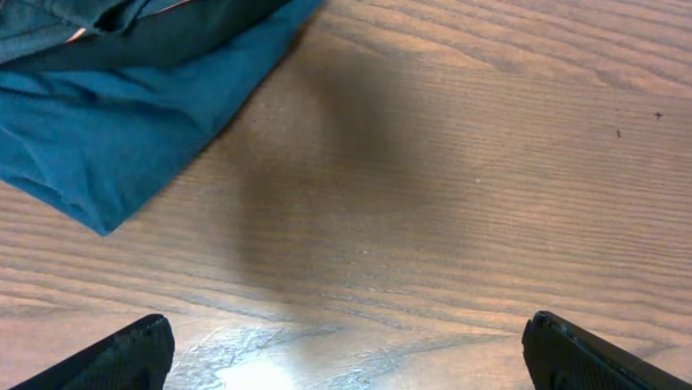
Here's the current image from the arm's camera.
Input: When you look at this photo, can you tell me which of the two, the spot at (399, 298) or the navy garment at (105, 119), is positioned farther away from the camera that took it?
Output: the spot at (399, 298)
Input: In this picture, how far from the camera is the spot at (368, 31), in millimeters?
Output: 264 mm
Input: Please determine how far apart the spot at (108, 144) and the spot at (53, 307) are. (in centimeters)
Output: 11 cm
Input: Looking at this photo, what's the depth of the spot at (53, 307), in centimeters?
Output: 21 cm
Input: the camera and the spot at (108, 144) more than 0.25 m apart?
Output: no
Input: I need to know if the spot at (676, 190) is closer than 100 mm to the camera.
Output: no
